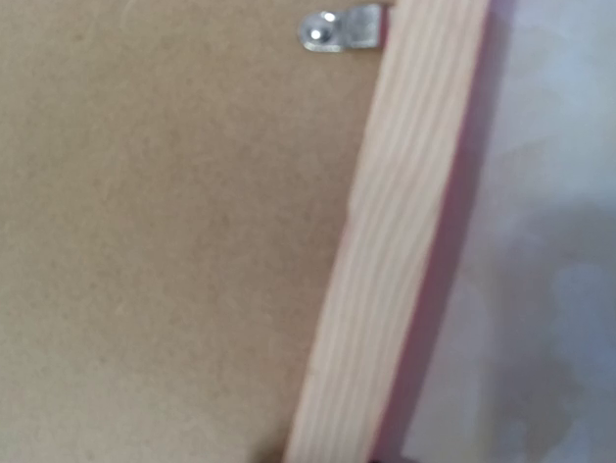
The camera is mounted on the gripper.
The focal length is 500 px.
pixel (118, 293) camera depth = 10.4 cm
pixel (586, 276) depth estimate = 8.6 cm
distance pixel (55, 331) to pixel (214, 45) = 7.5 cm
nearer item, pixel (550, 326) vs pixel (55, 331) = Pixel (550, 326)
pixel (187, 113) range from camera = 9.8 cm
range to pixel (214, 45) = 9.6 cm
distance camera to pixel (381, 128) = 8.5 cm
